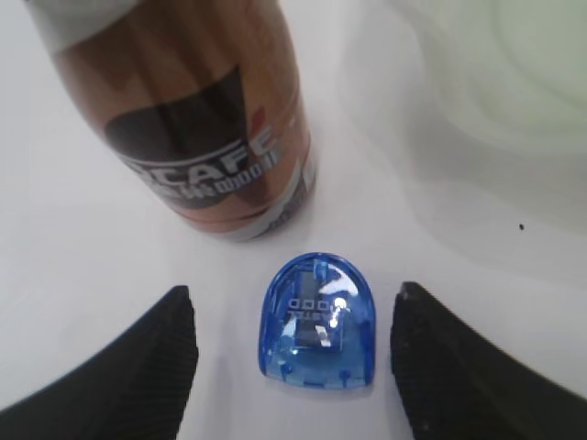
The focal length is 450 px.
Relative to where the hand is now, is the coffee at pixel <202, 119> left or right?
Should be left.
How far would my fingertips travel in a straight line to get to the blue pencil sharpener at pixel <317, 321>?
1.0 inches, roughly.
